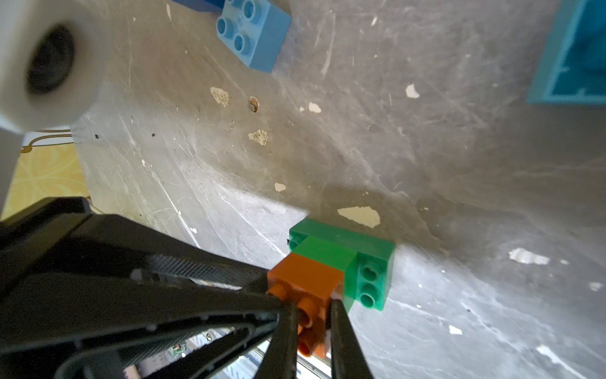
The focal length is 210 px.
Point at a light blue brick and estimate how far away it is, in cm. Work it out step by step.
Position in the image: (253, 24)
Endpoints: (218, 17), (282, 43)
Apparent span = sqrt((282 - 218)**2 + (43 - 17)**2) = 69 px
Real span ~ 3.8 cm
Depth = focal length * real span / apparent span = 210 * 3.8 / 69 = 11.6 cm
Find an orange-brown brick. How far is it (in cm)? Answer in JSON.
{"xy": [306, 282], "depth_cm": 9.3}
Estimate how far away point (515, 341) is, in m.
0.096
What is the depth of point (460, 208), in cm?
9.3
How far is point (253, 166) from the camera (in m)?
0.145
